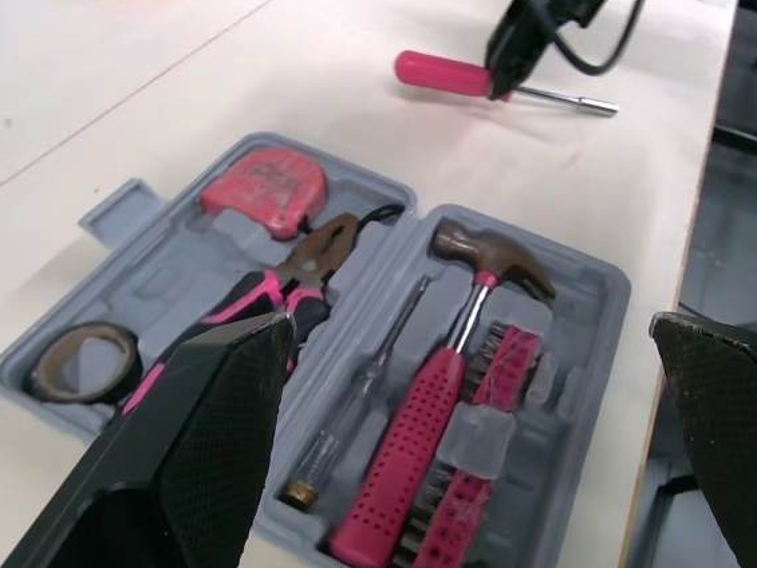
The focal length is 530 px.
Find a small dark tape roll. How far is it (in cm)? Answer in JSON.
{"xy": [46, 385], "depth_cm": 23.0}
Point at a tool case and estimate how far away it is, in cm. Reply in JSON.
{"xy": [177, 257], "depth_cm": 28.1}
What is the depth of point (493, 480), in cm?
22.3
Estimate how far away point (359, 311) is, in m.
0.265
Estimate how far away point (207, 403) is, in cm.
6.5
